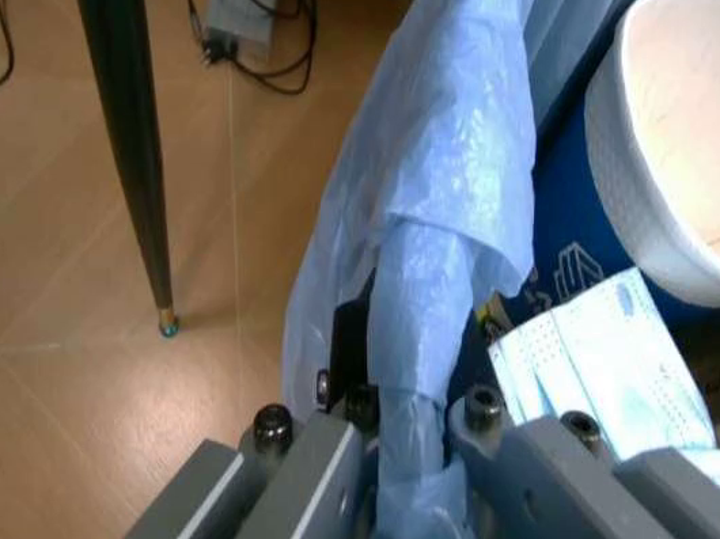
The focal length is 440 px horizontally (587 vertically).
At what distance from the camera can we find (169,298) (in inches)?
25.43

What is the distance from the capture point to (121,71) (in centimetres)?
34.6

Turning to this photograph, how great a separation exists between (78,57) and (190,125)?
0.23 m

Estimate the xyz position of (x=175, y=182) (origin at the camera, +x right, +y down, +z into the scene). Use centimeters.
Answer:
(-34.2, -12.1, 82.1)

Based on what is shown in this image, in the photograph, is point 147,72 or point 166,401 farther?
point 166,401

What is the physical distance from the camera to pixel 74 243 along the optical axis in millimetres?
753

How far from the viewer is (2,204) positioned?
0.74 m

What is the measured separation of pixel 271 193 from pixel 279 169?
0.04 meters

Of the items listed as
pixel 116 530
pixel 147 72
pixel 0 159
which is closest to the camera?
pixel 147 72

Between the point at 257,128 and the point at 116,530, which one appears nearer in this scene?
the point at 116,530

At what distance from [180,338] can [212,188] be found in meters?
0.22

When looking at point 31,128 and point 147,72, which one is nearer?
point 147,72

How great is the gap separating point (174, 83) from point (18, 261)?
36.5cm

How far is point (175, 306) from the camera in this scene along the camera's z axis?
767mm

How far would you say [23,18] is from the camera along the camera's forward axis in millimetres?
835

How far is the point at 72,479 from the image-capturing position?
66.6 centimetres

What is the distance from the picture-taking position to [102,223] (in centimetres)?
77.3

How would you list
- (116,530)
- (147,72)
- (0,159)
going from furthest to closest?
(0,159), (116,530), (147,72)

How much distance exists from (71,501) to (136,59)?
1.864 feet

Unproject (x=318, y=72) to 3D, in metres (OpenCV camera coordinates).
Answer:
(-0.088, -0.315, 0.949)

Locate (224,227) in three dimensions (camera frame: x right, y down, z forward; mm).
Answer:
(-252, -58, 821)

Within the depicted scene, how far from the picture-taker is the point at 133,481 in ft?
2.24

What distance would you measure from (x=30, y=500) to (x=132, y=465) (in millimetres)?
143
